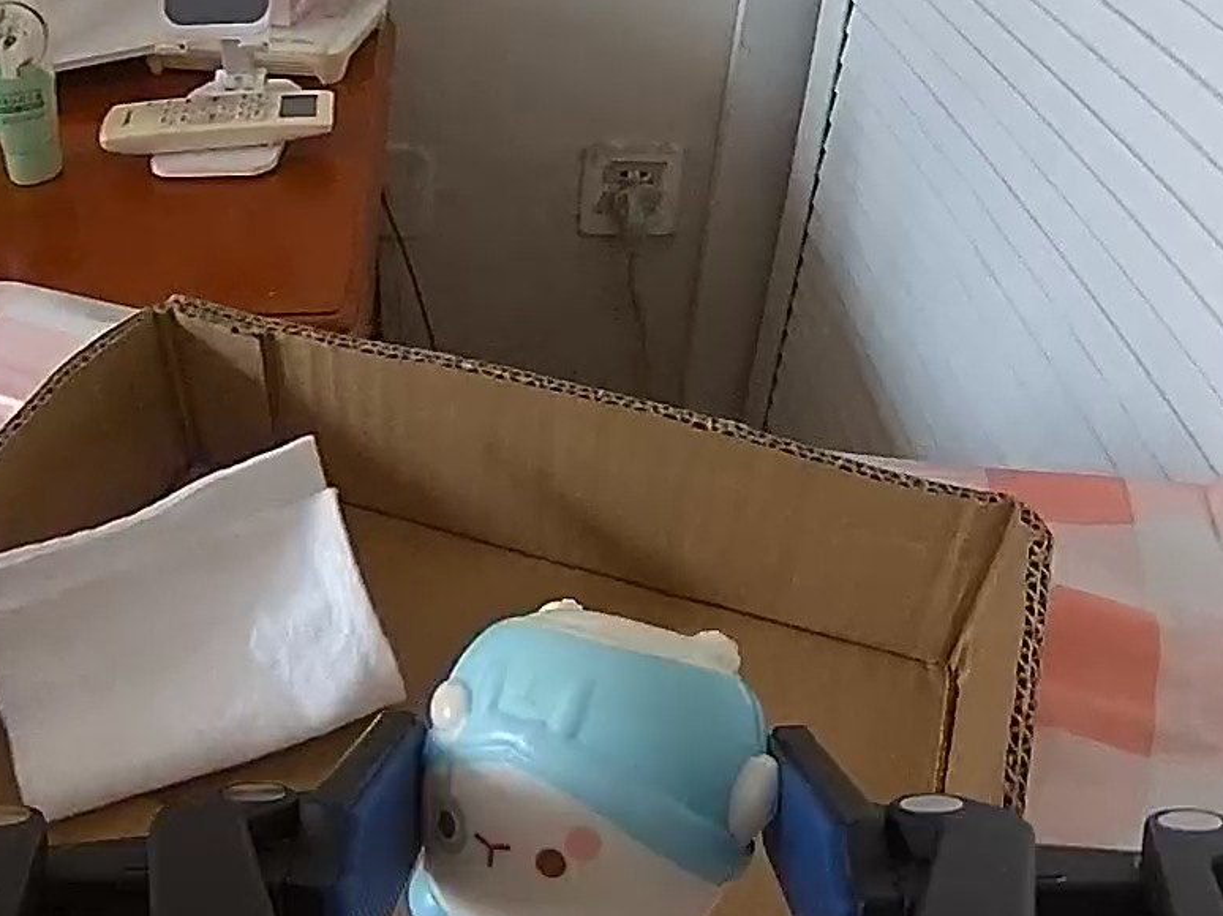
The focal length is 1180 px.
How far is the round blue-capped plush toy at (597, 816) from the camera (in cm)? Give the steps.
True size ≈ 3.7 cm
Endpoints: (426, 797), (755, 835)
Size in pixels = √((755 - 426)² + (835 - 797)²) = 331 px
Depth = focal length × true size / size in pixels = 1180 × 3.7 / 331 = 13.2 cm
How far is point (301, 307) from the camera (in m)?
0.547
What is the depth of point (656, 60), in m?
0.923
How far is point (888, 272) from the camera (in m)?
0.788
